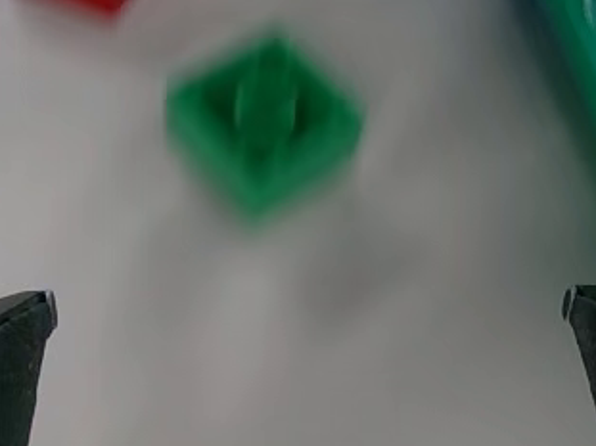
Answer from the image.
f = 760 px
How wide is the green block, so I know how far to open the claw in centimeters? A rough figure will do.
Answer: 4 cm
